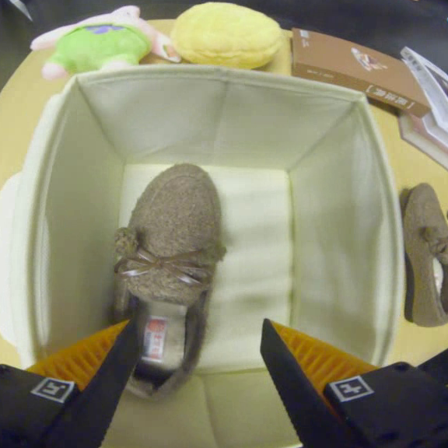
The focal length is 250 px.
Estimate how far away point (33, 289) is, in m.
0.104
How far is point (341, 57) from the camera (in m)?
0.295
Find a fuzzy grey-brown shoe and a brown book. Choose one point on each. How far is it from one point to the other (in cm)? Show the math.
Fuzzy grey-brown shoe: pixel (168, 243), depth ≈ 20.0 cm
Brown book: pixel (330, 61), depth ≈ 29.4 cm
Gap in the image plane ≈ 41.4 cm
Depth gap = 29.4 - 20.0 = 9.4 cm
Distance = sqrt(gap in the image plane^2 + depth gap^2) = sqrt(41.4^2 + 9.4^2) = 42.5 cm
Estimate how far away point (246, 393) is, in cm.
19.8
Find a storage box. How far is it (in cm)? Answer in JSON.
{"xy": [279, 133], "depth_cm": 19.5}
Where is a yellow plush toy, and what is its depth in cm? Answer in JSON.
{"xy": [206, 41], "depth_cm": 24.1}
